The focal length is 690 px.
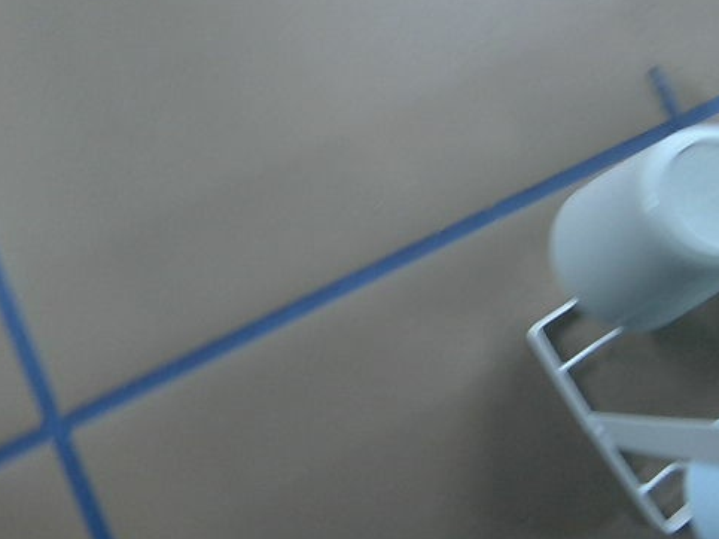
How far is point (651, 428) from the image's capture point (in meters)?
0.312

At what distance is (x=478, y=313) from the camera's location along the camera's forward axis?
1.313ft

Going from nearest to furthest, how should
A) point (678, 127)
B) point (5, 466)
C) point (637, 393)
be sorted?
point (5, 466) < point (637, 393) < point (678, 127)

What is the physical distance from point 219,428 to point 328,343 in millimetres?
75

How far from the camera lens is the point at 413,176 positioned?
412 millimetres

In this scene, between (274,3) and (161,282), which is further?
(274,3)

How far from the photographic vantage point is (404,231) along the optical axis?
1.330ft

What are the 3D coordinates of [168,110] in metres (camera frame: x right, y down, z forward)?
(-0.112, -0.093, 0.408)

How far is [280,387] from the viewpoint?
386 millimetres

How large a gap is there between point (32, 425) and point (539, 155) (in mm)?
326

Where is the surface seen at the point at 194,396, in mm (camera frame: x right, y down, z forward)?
(-90, 70, 382)

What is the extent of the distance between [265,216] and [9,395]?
0.167 metres

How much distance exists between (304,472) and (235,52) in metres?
0.247

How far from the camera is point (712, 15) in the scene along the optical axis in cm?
44.3

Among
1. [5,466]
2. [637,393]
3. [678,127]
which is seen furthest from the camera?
[678,127]

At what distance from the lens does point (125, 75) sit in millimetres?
409

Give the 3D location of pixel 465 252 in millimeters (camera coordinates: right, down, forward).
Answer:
(62, -10, 406)

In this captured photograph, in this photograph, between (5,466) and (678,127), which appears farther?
(678,127)

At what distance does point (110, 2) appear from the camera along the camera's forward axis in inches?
16.34

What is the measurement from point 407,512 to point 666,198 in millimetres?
219

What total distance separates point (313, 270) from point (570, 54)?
0.212m

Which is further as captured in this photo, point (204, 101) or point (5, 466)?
point (204, 101)

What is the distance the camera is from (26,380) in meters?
0.378
